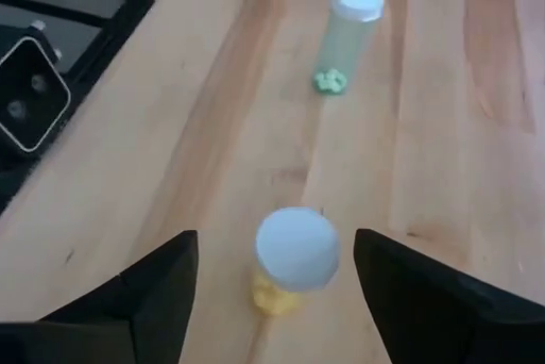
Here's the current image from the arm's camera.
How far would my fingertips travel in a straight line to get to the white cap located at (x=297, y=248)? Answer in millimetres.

8

